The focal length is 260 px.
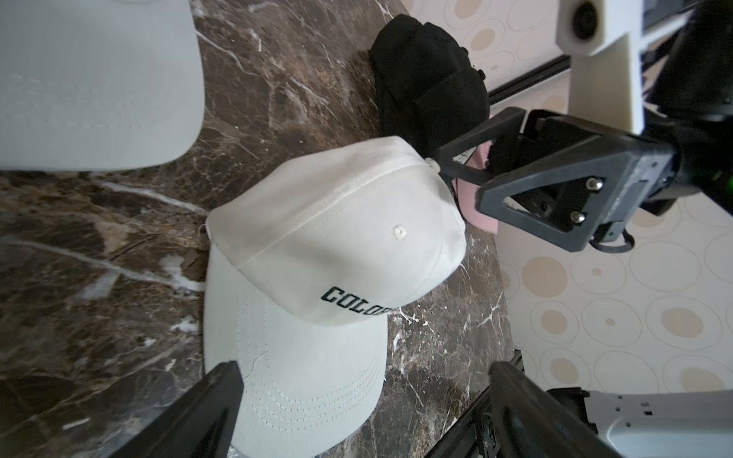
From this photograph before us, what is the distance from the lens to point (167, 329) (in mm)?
136

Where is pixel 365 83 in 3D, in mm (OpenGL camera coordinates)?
(3, 183, -345)

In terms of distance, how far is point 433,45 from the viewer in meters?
0.330

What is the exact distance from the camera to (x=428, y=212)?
16.4cm

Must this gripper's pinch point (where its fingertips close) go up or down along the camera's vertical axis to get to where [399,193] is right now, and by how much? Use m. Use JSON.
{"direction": "up", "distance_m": 0.070}

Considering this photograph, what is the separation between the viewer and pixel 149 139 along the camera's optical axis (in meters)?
0.131

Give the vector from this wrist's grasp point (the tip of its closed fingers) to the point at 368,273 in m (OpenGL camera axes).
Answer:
(0.003, 0.026, -0.056)

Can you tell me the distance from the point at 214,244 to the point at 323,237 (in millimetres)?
68

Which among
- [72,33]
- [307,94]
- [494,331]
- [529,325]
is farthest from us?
[529,325]

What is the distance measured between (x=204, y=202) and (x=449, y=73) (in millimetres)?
316

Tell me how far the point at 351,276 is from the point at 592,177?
152 millimetres

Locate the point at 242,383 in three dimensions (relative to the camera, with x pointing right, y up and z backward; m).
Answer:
(-0.047, -0.056, -0.099)

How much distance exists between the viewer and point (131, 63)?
13.6cm

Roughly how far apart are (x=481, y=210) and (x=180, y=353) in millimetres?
188

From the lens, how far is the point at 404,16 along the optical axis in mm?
350

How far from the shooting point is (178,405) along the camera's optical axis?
0.073 m

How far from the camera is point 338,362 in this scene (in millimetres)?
210

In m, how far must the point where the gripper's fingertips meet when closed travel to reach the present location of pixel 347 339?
0.132

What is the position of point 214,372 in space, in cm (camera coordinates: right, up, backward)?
(-5.0, -4.5, -8.6)

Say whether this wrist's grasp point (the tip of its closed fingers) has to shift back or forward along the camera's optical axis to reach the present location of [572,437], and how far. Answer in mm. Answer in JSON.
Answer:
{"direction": "back", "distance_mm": 35}

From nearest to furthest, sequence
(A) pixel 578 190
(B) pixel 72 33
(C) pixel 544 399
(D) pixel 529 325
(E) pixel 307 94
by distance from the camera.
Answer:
(C) pixel 544 399 → (B) pixel 72 33 → (A) pixel 578 190 → (E) pixel 307 94 → (D) pixel 529 325

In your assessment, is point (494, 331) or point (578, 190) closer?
point (578, 190)

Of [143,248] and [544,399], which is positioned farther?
[143,248]

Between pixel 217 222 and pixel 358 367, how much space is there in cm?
16.3

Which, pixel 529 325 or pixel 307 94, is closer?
pixel 307 94

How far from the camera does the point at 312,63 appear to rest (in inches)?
10.53

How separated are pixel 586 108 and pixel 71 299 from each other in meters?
0.308
